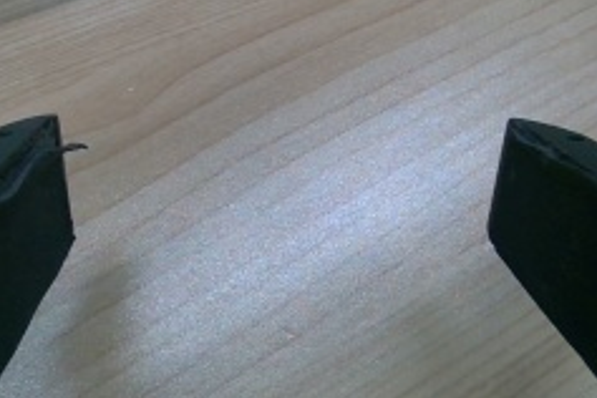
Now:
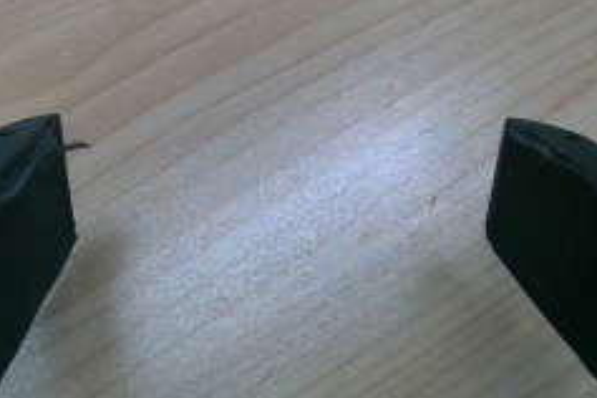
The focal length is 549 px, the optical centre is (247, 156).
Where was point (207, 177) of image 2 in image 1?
[268, 211]
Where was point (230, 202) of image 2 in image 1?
[290, 236]
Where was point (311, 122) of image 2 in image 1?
[364, 160]
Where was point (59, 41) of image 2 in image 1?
[124, 76]
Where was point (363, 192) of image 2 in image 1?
[416, 229]
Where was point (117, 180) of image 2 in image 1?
[183, 211]
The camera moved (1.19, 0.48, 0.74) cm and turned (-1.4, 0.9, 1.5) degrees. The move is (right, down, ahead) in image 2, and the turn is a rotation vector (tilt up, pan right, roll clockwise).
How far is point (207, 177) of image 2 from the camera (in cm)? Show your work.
Match in image 1: (268, 211)
Lens distortion: small
With the camera's turn undone = (268, 211) rotated by (1.4, -0.9, -1.5) degrees = (261, 197)
Disparity in x = 261 - 207 = 54 px
Pixels from centre = 261 - 247 = 14 px
Depth = (focal length * move right - pixels from centre * move ahead) / disparity = (549 * 1.19 - 14 * 0.74) / 54 = (653.31 - 10.36) / 54 = 642.95 / 54 = 11.9 cm
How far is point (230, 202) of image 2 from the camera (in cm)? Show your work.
Match in image 1: (290, 236)
Lens distortion: small
With the camera's turn undone = (290, 236) rotated by (1.4, -0.9, -1.5) degrees = (283, 221)
Disparity in x = 283 - 230 = 53 px
Pixels from centre = 283 - 247 = 36 px
Depth = (focal length * move right - pixels from centre * move ahead) / disparity = (549 * 1.19 - 36 * 0.74) / 53 = (653.31 - 26.64) / 53 = 626.67 / 53 = 11.8 cm
